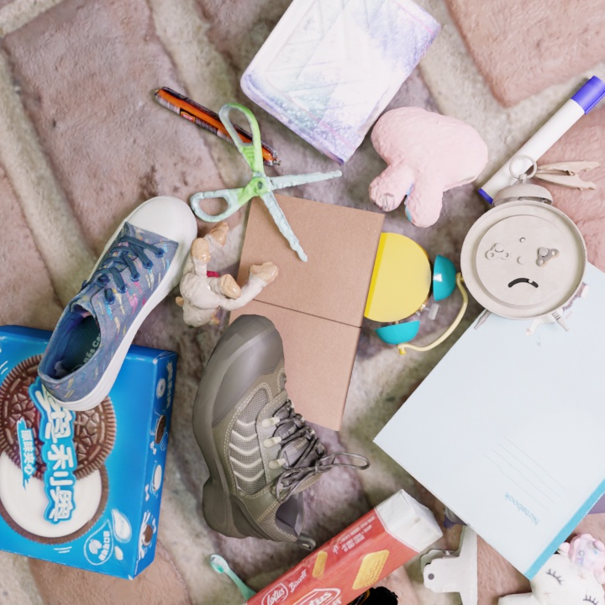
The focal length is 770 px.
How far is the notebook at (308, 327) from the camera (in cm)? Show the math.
Opposite edges: (351, 207), (307, 421)
Real span across the view ≈ 21.3 cm
Apparent span = √((351 − 307)² + (421 − 207)²) = 218 px
Distance = focal length × real span ÷ apparent span = 770 × 21.3 ÷ 218 = 75.2 cm
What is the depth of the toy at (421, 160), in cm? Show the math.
Opposite edges: (420, 107), (420, 227)
Real span across the view ≈ 11.0 cm
Apparent span = 227 − 107 = 120 px
Distance = focal length × real span ÷ apparent span = 770 × 11.0 ÷ 120 = 70.6 cm
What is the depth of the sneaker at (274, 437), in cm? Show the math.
Opposite edges: (268, 319), (268, 540)
Real span across the view ≈ 20.3 cm
Apparent span = 540 − 319 = 221 px
Distance = focal length × real span ÷ apparent span = 770 × 20.3 ÷ 221 = 70.7 cm
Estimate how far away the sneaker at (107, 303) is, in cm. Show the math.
Opposite edges: (180, 200), (55, 401)
Real span across the view ≈ 22.9 cm
Apparent span = √((180 − 55)² + (401 − 200)²) = 237 px
Distance = focal length × real span ÷ apparent span = 770 × 22.9 ÷ 237 = 74.4 cm
